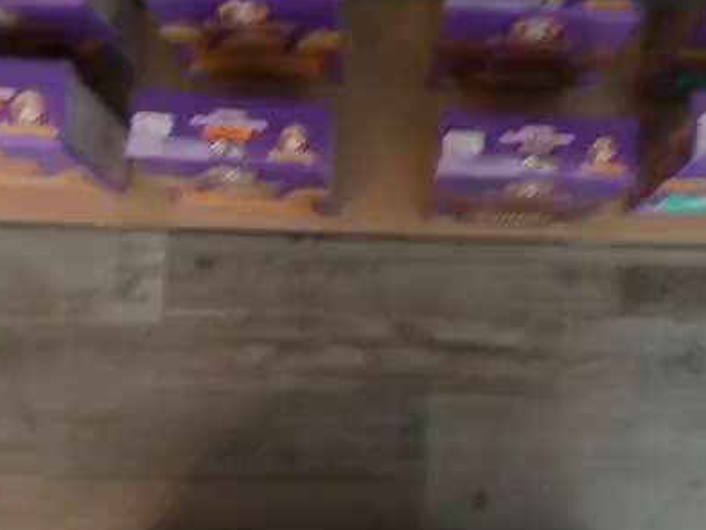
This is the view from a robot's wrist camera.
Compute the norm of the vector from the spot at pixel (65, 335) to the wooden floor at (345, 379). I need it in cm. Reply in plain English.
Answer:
The wooden floor at (345, 379) lies at a distance from the spot at pixel (65, 335) of about 26.4 centimeters.
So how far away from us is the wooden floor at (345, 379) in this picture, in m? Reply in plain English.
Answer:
In this image, the depth of the wooden floor at (345, 379) is roughly 1.013 meters.
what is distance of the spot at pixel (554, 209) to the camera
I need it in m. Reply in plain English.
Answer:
The spot at pixel (554, 209) sits 0.871 meters from the camera.
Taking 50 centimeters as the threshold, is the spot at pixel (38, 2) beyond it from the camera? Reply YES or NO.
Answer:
YES
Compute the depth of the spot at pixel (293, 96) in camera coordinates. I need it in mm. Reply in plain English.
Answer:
From the viewpoint of this photo, the spot at pixel (293, 96) is 969 millimeters away.
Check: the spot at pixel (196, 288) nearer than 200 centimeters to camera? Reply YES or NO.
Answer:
YES
